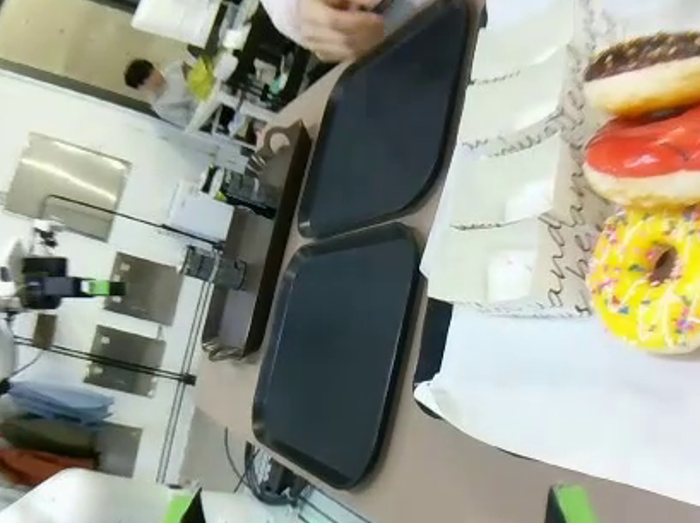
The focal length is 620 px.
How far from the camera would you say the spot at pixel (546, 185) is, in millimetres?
368

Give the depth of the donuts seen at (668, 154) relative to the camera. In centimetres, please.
27.2

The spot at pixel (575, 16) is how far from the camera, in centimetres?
37.7

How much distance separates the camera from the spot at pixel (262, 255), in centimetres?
99.3

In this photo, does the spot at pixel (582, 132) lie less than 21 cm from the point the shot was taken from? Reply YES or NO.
NO

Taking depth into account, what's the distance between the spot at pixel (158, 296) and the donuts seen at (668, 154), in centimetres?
396.9

